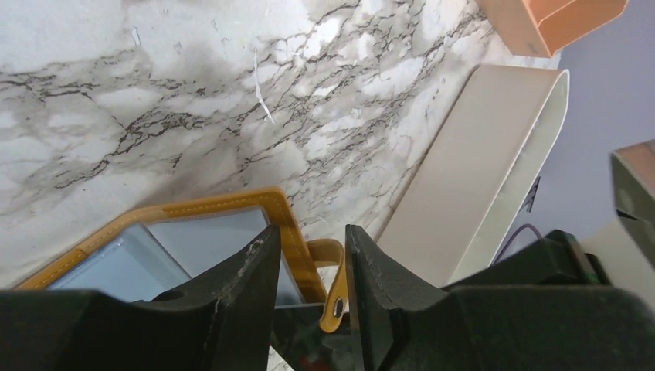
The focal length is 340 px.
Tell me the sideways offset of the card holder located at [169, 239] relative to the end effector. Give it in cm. Left by 7.2 centimetres.
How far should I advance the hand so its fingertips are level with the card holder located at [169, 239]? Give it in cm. 0.6 centimetres.
